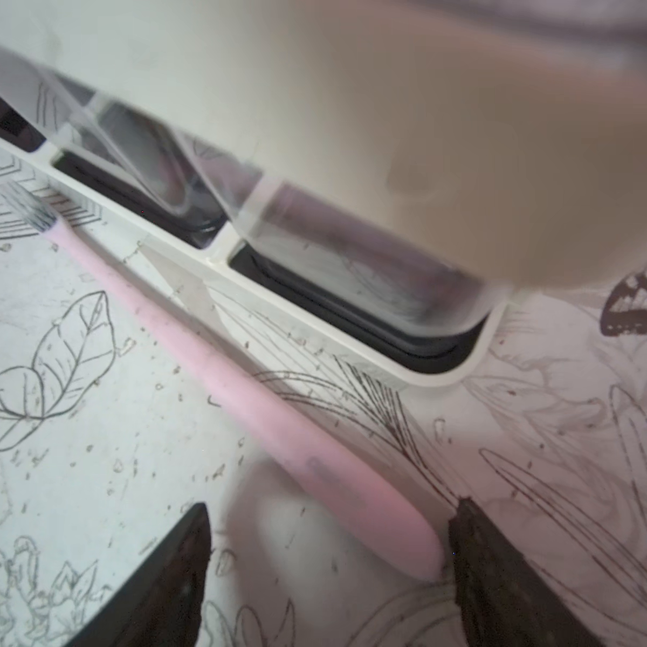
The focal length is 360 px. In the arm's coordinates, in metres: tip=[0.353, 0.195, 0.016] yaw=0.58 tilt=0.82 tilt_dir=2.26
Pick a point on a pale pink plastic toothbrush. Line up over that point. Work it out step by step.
Pale pink plastic toothbrush: pixel (225, 384)
Where the gripper would land: (335, 521)
Error right in the picture ~ -0.034 m
Error up in the picture ~ 0.036 m
Picture right, in the arm's axes = (cos(yaw), sin(yaw)) = (cos(0.58), sin(0.58)) = (0.836, 0.548)
Picture up, in the arm's axes = (-sin(yaw), cos(yaw)) = (-0.548, 0.836)
Move = error right * picture right + error up * picture up = -0.034 * (0.836, 0.548) + 0.036 * (-0.548, 0.836) = (-0.048, 0.011) m
New position = tip + move = (0.353, 0.195) + (-0.048, 0.011) = (0.305, 0.206) m
Distance to move = sqrt((-0.048)**2 + 0.011**2) = 0.049 m
Lined up before moving (within 0.02 m)? 0.049 >= 0.02, so no
